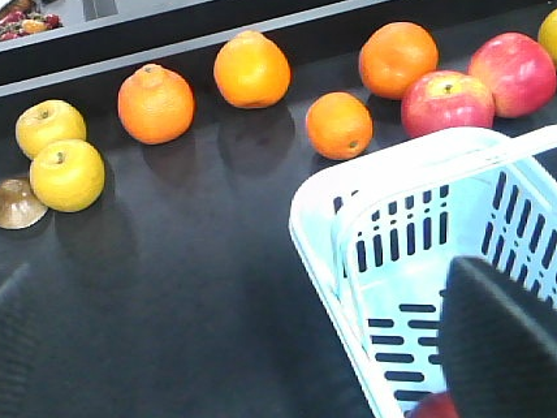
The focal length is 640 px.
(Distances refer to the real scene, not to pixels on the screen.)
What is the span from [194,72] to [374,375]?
0.513m

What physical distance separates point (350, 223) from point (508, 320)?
0.292 metres

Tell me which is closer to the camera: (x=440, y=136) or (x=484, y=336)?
(x=484, y=336)

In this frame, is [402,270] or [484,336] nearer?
[484,336]

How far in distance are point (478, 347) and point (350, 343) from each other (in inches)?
13.37

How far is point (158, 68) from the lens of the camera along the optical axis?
74.5cm

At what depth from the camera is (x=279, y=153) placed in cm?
75.5

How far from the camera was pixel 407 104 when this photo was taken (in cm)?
68.7

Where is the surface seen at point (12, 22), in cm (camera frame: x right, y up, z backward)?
(-41.2, 28.7, -95.8)

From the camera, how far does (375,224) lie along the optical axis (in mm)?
577

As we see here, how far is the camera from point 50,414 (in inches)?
20.12

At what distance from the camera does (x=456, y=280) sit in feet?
0.358

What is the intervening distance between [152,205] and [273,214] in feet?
0.458

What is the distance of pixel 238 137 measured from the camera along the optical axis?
77.9 cm

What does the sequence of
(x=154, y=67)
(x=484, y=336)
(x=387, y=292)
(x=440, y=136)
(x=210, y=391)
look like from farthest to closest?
(x=154, y=67), (x=387, y=292), (x=210, y=391), (x=440, y=136), (x=484, y=336)

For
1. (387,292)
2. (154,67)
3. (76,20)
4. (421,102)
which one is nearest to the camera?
(387,292)

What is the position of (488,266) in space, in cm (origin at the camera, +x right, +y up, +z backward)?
(4.8, -1.3, -15.3)

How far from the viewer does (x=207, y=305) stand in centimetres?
63.1

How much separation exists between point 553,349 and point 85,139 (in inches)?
29.10

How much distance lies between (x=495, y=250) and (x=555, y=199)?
4.26 inches

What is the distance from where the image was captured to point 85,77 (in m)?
0.786

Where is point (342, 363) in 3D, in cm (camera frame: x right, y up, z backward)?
(5.5, -13.3, -58.2)

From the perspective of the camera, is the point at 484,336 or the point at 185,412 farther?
the point at 185,412
